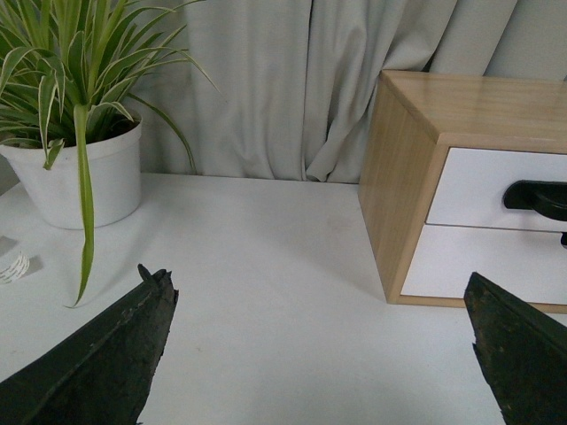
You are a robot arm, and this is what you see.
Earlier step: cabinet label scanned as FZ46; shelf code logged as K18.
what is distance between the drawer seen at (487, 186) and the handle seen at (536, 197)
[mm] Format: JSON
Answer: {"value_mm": 39}
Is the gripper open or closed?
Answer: It is open.
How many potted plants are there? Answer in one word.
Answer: One
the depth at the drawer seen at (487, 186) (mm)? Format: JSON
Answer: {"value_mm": 314}
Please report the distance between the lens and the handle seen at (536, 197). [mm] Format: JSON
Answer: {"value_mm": 303}
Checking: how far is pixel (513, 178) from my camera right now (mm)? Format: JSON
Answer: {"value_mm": 309}
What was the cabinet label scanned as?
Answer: The cabinet label was scanned as FZ46.
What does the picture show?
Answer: A white surface with a leafy plant in a white pot on the left, a small wooden cabinet with white fronts on the right, a grey curtain behind, and two black gripper fingers in front.
